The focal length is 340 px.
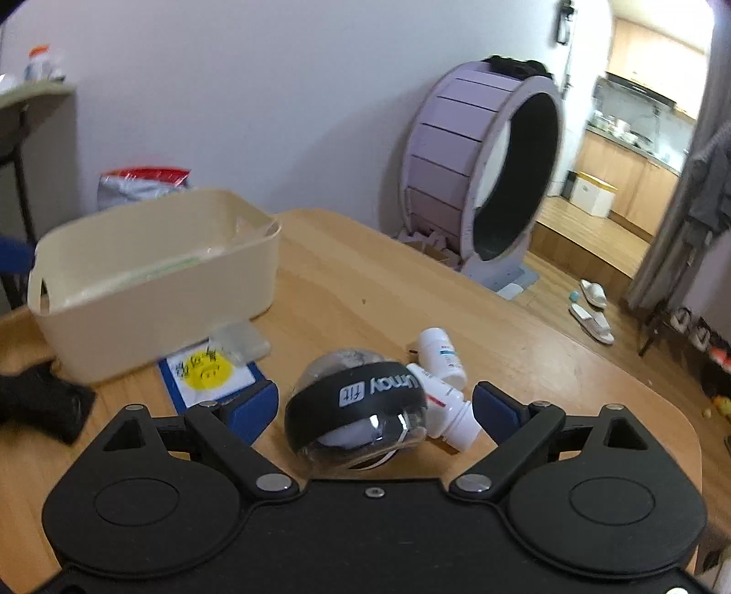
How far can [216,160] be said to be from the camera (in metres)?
0.701

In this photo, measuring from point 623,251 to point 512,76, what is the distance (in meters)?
1.548

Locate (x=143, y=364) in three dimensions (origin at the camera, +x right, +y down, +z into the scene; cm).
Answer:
(-14.3, 3.5, 17.7)

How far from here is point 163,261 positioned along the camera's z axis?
0.263 metres

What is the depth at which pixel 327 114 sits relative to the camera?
82.7cm

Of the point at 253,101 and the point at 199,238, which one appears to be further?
the point at 253,101

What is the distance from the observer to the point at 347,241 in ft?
1.184

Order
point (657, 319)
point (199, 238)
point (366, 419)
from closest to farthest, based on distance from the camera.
point (366, 419)
point (199, 238)
point (657, 319)

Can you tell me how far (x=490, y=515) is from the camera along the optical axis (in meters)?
0.051

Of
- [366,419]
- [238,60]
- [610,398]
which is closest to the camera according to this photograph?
[366,419]

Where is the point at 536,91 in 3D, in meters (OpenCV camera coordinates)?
(0.476, -0.633, 0.764)

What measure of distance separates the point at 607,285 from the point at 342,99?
1.553 metres

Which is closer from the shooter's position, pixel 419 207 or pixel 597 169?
pixel 419 207

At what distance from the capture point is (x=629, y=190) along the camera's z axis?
2238 mm

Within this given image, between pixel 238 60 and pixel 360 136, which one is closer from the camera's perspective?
pixel 238 60

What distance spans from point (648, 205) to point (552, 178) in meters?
1.865

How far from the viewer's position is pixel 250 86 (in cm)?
64.3

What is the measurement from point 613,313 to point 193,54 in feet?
6.153

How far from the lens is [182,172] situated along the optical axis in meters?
0.630

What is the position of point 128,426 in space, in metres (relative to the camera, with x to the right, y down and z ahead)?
(-0.065, 0.031, 0.070)

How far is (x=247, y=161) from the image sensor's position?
2.491ft

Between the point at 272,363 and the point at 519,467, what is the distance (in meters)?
0.178

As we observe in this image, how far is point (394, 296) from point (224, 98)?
675 millimetres
